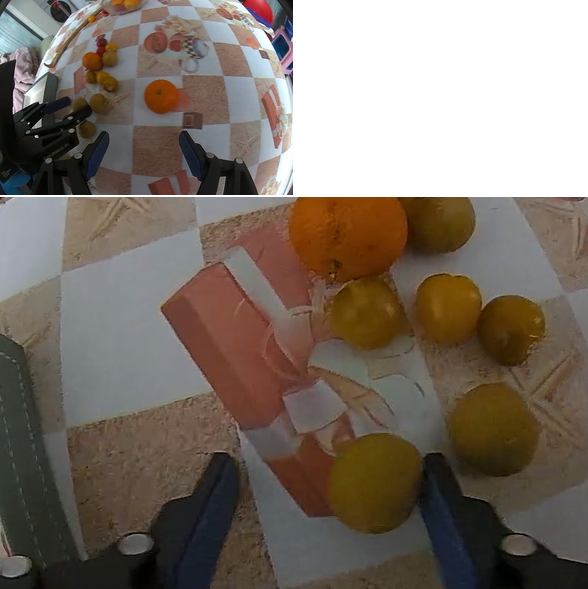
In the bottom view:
The greenish fruit seen at x=439, y=216 or the small yellow fruit seen at x=373, y=483: which one is farther away from the camera? the greenish fruit
Would a 1 centimetre slot accommodate the small yellow fruit seen at x=373, y=483 widthwise? no
